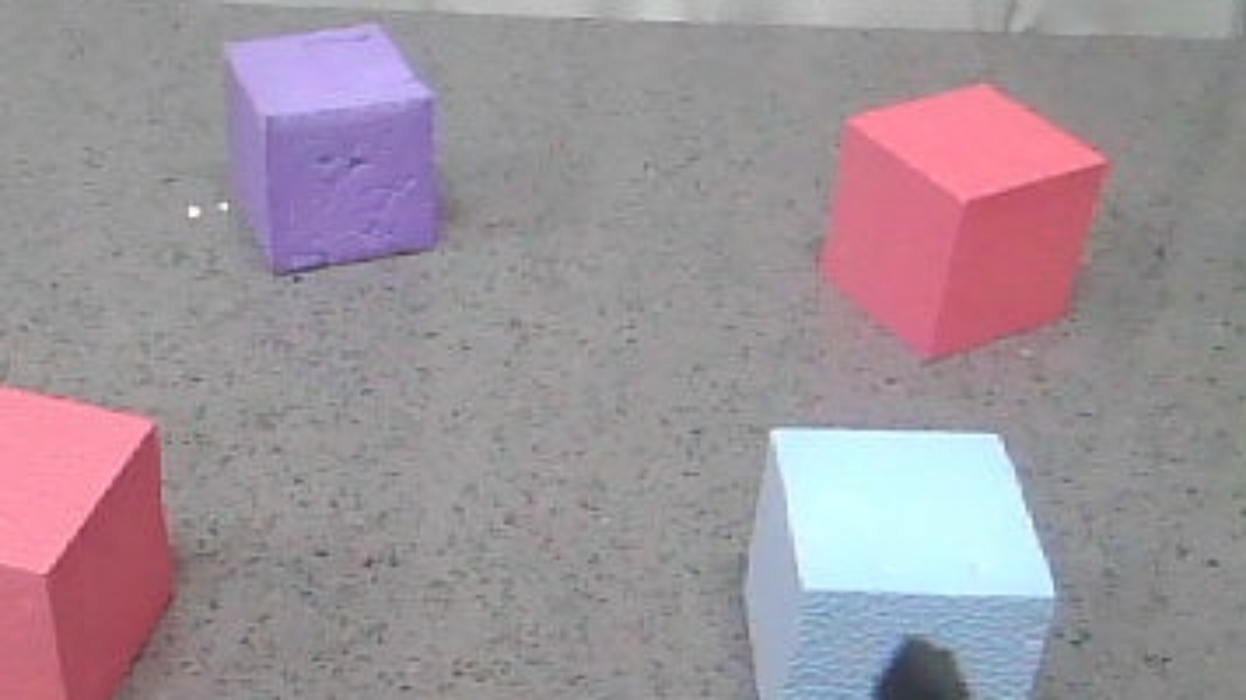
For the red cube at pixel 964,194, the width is 8.4 centimetres.
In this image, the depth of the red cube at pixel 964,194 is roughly 53.4 centimetres.
